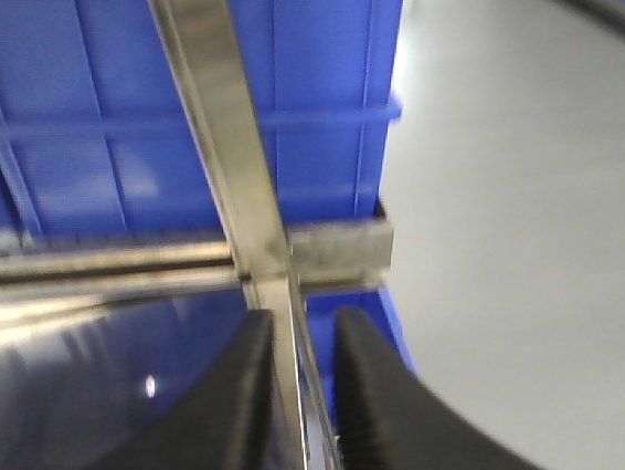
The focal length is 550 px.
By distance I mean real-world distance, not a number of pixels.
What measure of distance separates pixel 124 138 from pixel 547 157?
2.02 m

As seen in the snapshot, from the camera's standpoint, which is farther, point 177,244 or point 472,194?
point 472,194

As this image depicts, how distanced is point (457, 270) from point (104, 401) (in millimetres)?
1440

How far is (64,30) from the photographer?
1.736ft

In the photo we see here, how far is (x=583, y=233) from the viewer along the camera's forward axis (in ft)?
6.11

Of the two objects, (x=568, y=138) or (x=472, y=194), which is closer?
(x=472, y=194)

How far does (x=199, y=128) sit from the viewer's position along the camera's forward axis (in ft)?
1.72

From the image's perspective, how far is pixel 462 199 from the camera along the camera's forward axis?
6.909 ft

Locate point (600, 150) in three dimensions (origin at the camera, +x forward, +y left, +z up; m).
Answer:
(2.229, -1.148, 0.337)

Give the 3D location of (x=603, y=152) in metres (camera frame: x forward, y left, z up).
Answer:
(2.225, -1.159, 0.332)

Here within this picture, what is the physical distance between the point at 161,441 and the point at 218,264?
2.021 ft

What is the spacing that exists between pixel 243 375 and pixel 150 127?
0.55 metres

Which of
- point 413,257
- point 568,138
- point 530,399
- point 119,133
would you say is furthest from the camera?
point 568,138

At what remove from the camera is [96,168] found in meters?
0.63

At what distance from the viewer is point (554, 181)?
2113mm

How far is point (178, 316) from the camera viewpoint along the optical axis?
0.61 metres

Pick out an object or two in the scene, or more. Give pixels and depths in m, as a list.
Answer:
- steel post (225,132): 0.523 m

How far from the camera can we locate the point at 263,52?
57.5 centimetres
